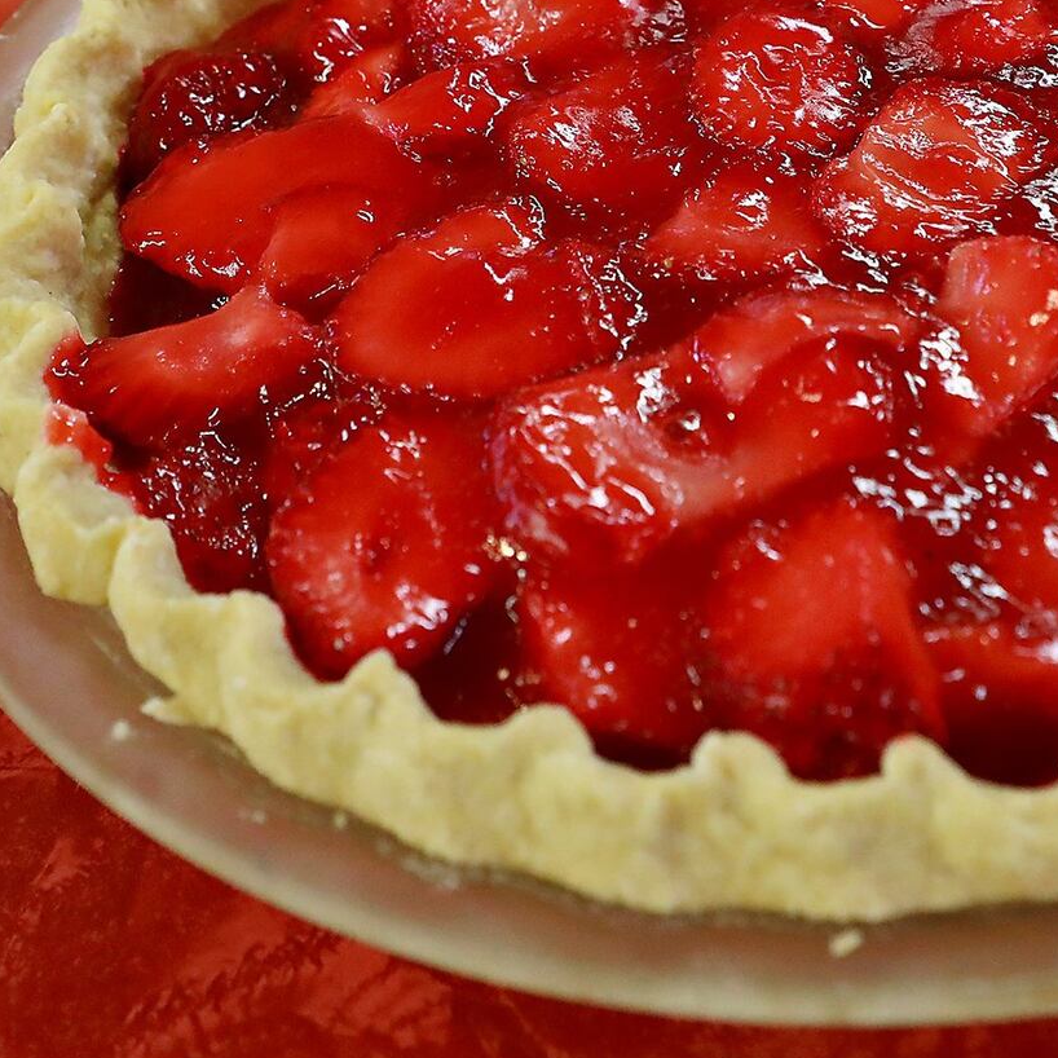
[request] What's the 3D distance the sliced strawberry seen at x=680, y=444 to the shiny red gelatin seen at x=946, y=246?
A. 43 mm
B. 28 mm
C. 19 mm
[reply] A
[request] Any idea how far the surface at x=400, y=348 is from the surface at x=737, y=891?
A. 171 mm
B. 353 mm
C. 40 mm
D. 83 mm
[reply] D
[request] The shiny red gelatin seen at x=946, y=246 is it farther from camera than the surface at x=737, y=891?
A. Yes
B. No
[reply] A
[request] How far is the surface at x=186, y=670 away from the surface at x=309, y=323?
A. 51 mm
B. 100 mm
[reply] A
